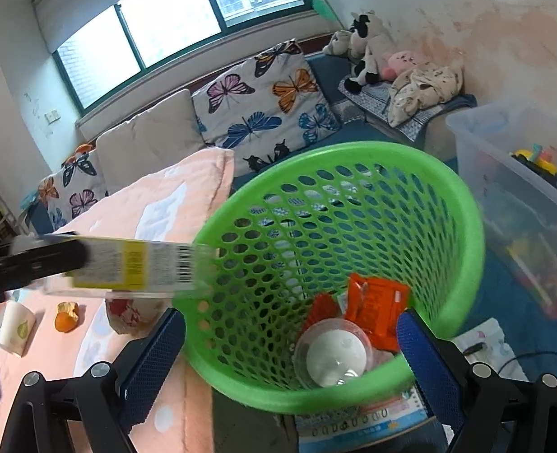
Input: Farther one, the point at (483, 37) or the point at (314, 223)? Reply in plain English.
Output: That would be the point at (483, 37).
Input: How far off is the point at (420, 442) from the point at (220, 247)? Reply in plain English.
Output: Straight line: 41.4 cm.
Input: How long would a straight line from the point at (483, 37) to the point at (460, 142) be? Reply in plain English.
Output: About 43.0 cm.
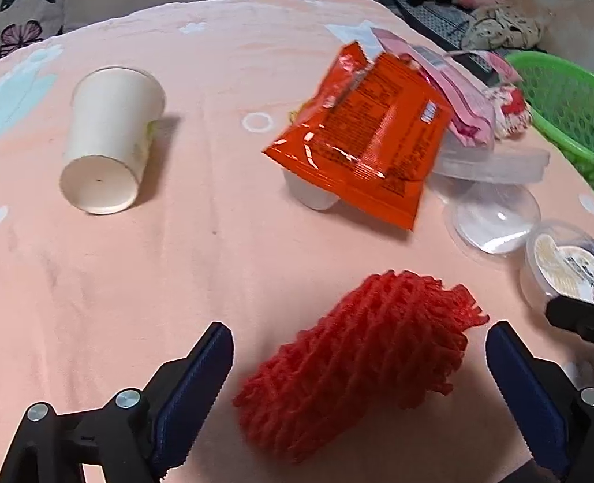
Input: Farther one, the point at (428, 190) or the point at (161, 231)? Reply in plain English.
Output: That would be the point at (428, 190).
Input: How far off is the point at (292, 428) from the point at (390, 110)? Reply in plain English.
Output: Straight line: 17.0 cm.
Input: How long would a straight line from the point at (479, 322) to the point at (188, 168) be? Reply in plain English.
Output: About 20.3 cm.
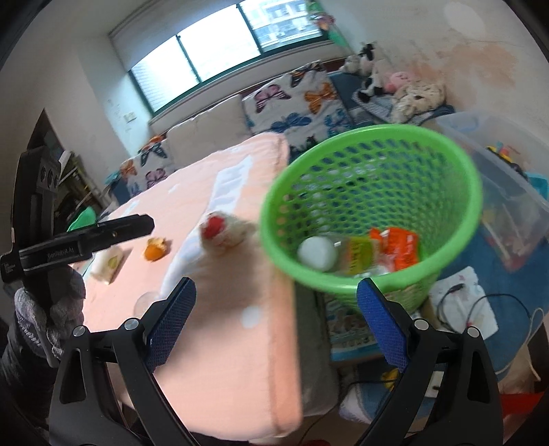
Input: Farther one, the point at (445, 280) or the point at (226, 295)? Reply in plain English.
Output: That would be the point at (445, 280).
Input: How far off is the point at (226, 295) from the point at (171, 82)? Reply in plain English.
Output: Straight line: 243.3 cm.
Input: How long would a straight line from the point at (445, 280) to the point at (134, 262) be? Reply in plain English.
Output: About 69.8 cm.
